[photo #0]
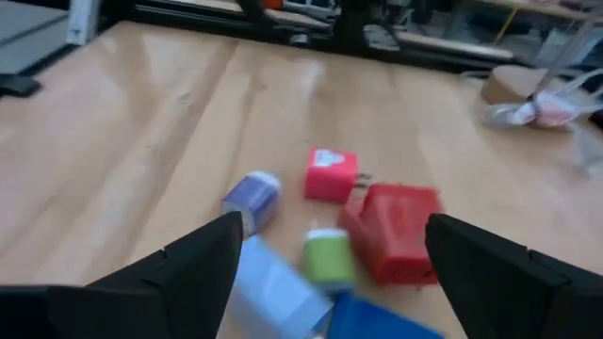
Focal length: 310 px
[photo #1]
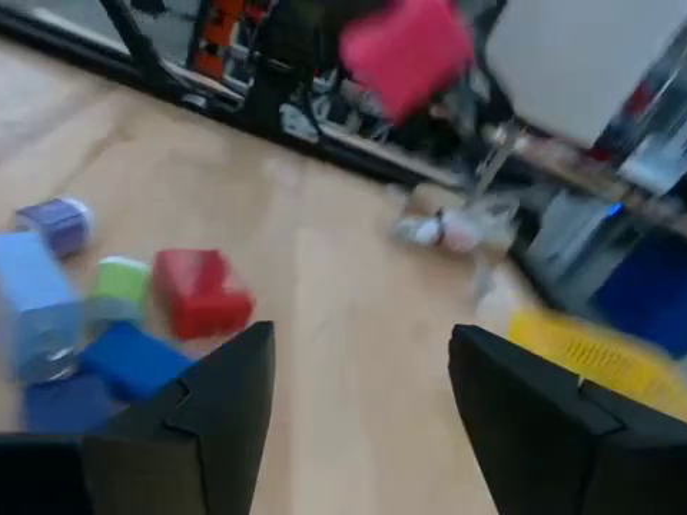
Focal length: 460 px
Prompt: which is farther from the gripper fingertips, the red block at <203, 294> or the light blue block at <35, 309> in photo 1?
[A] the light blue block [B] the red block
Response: B

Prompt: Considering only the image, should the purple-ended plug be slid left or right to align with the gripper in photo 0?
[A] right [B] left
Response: A

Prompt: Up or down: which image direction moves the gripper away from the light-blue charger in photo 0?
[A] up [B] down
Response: A

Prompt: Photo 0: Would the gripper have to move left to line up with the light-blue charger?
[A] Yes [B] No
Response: A

